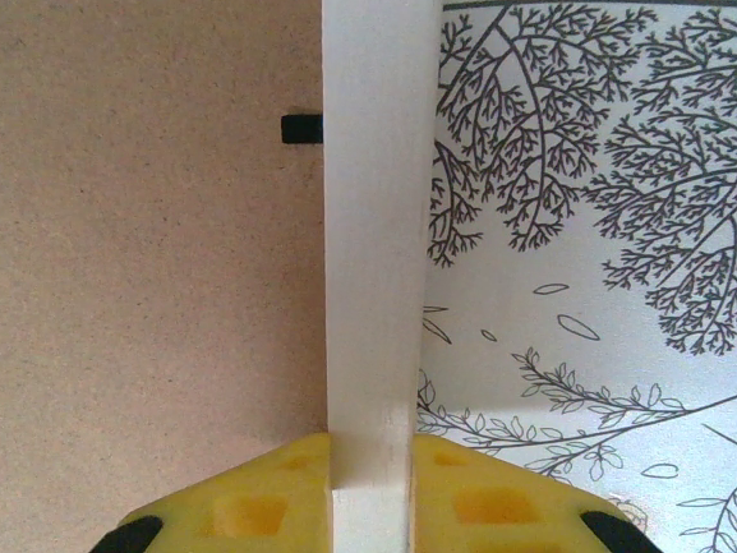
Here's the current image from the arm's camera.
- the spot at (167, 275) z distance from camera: 3.9 in
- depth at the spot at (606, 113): 3.1 in
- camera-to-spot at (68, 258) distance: 3.9 in
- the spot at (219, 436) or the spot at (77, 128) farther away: the spot at (219, 436)
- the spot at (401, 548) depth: 4.0 in
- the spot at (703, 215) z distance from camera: 3.3 in
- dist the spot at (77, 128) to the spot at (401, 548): 4.1 in
